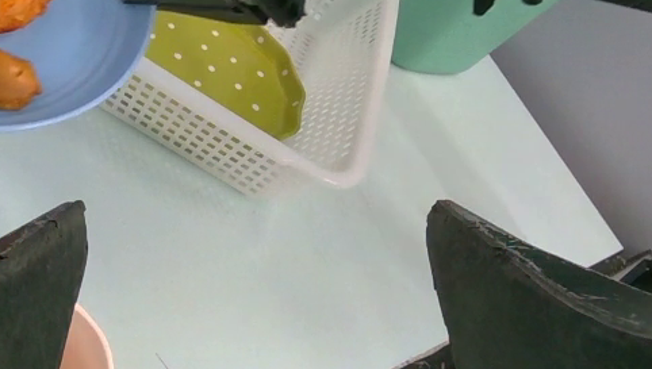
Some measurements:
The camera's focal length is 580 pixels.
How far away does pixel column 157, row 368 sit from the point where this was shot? approx. 15.1 inches
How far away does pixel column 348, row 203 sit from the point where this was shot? approx. 22.6 inches
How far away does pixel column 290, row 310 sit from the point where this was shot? approx. 18.5 inches
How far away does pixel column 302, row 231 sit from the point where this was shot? approx. 20.5 inches
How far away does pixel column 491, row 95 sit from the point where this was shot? approx. 34.2 inches
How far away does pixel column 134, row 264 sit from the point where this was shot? approx. 16.1 inches
